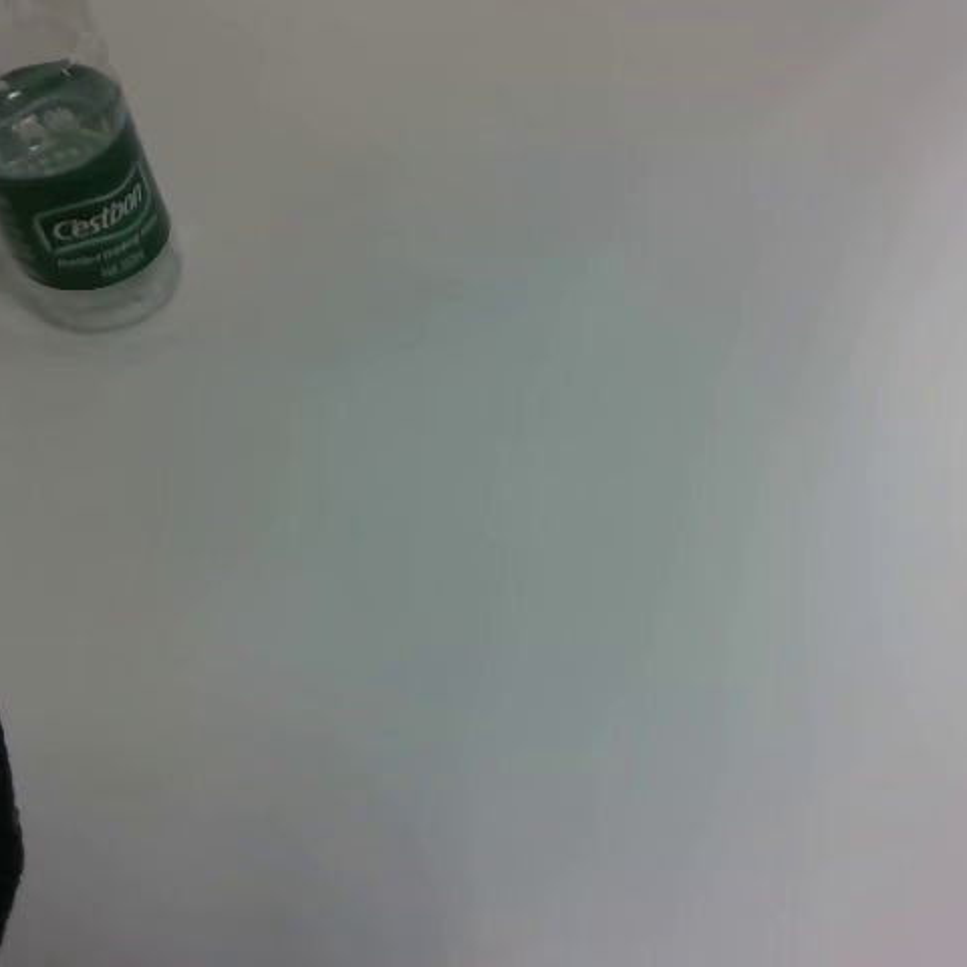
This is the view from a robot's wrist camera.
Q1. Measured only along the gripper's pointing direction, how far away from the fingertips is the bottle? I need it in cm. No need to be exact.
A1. about 28 cm

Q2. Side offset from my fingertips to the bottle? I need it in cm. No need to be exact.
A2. left 14 cm

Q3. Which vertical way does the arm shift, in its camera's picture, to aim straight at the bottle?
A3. up

